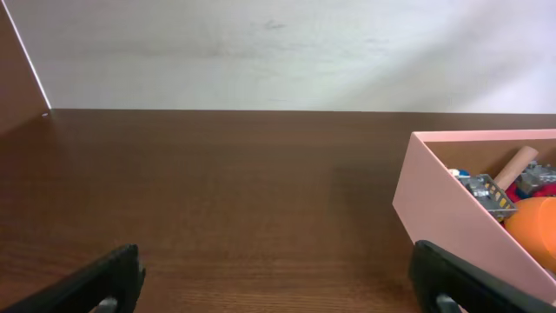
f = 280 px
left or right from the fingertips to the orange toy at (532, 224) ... Right.
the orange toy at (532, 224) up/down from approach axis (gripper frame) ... 7.2 cm down.
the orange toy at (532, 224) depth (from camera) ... 22.0 cm.
